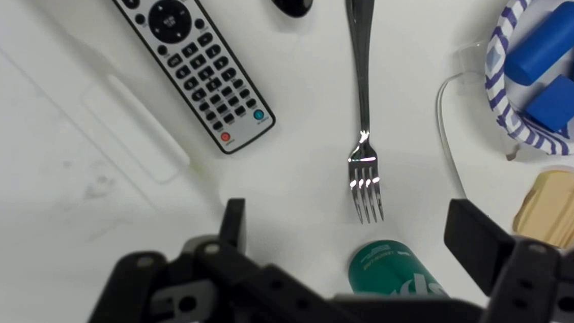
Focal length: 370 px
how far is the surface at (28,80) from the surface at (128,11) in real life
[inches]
4.2 inches
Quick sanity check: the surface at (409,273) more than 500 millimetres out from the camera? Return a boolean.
False
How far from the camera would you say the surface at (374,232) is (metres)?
0.337 metres
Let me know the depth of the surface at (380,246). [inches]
12.9 inches
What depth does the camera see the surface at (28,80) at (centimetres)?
17.0 centimetres
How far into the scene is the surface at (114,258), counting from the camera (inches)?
7.8 inches
